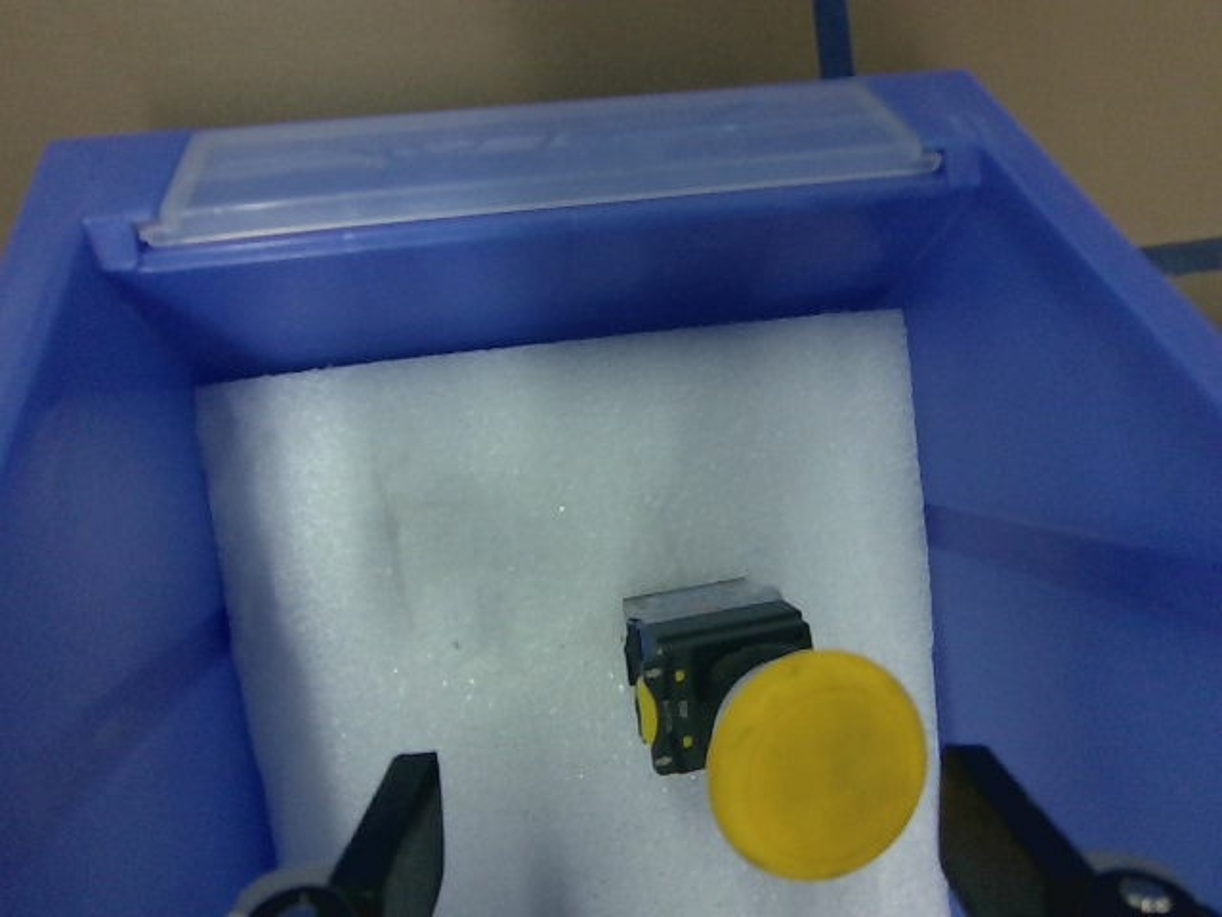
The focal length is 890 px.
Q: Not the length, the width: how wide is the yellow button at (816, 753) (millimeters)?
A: About 37 millimeters
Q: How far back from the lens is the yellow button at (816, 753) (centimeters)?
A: About 14.2 centimeters
